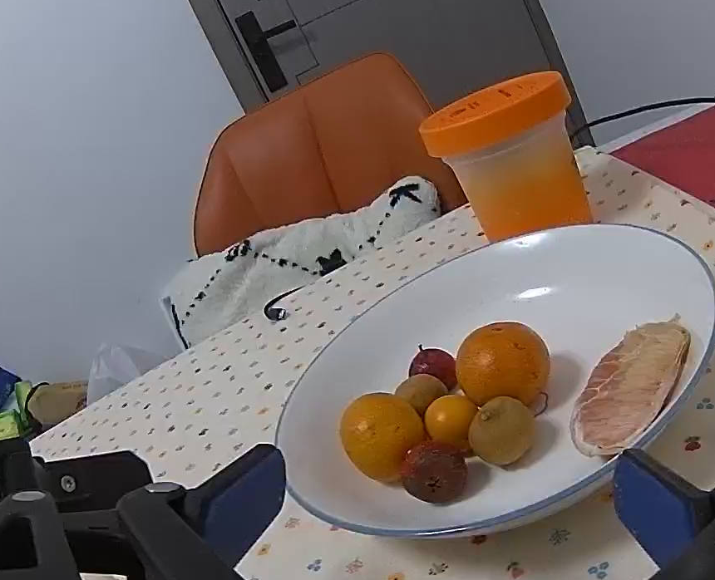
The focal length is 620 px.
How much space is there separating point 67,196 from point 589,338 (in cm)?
171.1

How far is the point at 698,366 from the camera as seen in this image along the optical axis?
17.8 cm

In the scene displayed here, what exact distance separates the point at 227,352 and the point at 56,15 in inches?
58.21

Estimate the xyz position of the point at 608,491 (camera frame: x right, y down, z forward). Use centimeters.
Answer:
(8.9, 7.3, 20.2)

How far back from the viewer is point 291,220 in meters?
1.00

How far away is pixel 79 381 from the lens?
1.76m

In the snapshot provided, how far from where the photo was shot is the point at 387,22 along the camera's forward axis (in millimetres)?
1573

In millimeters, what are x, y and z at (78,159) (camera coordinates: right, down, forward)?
(-807, -369, 1632)

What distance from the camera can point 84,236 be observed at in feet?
5.59

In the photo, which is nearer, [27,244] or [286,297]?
[286,297]

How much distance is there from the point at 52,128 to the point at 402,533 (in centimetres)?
175.3

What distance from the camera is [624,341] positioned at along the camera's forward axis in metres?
0.23

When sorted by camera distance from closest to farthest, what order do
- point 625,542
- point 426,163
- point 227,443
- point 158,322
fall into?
1. point 625,542
2. point 227,443
3. point 426,163
4. point 158,322

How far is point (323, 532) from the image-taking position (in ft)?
0.86

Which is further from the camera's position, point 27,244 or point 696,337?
point 27,244

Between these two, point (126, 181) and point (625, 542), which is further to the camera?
point (126, 181)

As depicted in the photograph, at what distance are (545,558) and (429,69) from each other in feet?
5.24

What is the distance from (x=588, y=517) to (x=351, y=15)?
158.9 centimetres

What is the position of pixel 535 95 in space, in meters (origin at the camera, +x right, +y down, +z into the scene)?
(0.102, -0.115, 0.342)

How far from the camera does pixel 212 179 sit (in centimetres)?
101.2

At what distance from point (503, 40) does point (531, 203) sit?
55.84 inches

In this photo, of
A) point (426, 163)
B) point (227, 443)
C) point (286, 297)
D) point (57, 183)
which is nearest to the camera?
point (227, 443)

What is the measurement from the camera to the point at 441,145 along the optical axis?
1.231ft
